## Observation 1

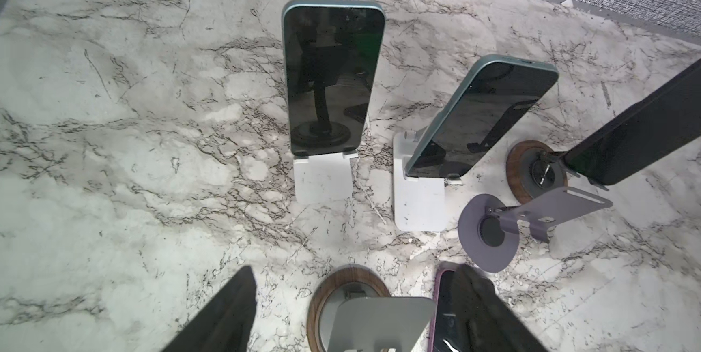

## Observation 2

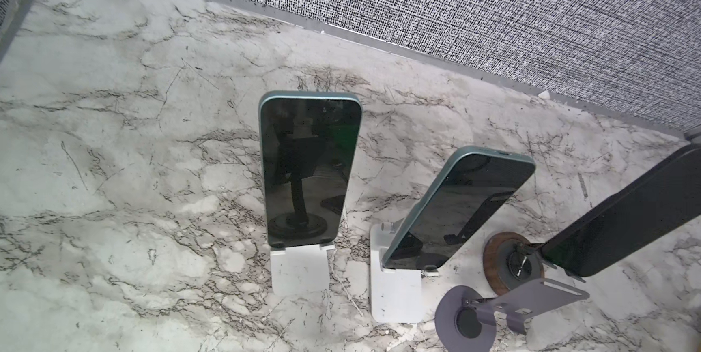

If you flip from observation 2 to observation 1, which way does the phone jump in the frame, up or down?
Up
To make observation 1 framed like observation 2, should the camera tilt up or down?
Up
